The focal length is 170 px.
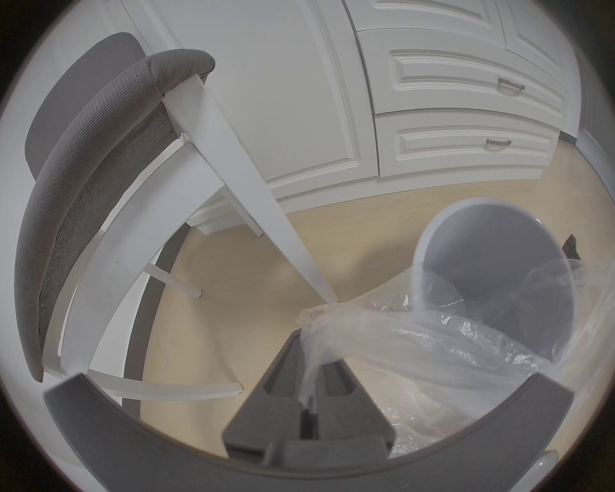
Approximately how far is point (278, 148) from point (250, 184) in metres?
0.346

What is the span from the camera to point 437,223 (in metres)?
0.146

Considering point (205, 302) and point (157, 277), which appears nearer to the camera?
point (157, 277)

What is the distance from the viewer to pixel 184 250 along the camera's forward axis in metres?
0.761

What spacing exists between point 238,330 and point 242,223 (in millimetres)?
429

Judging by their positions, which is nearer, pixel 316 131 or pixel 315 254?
pixel 316 131

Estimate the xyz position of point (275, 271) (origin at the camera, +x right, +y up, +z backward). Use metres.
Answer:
(-0.093, -0.074, -0.485)

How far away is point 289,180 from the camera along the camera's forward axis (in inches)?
18.84

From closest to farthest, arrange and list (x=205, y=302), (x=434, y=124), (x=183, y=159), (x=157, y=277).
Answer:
(x=183, y=159) → (x=434, y=124) → (x=157, y=277) → (x=205, y=302)

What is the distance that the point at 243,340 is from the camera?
395 millimetres

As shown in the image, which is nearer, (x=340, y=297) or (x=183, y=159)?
(x=183, y=159)

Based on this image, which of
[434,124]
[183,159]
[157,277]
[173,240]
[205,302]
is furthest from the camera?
[173,240]

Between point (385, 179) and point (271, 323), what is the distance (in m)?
0.520

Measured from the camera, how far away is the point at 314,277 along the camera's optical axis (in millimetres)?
248

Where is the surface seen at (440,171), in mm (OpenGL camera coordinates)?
(408, 231, -394)

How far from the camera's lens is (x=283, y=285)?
0.447 meters

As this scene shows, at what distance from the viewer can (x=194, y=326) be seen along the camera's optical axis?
1.556 feet

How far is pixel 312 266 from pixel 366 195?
15.50 inches

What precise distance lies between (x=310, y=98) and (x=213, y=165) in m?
0.334

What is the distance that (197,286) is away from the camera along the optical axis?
579 millimetres

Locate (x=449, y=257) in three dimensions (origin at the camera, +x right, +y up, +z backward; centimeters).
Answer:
(22.3, -1.6, -20.9)

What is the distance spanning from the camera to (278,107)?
0.302 metres

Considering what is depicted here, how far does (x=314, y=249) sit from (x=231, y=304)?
307 mm
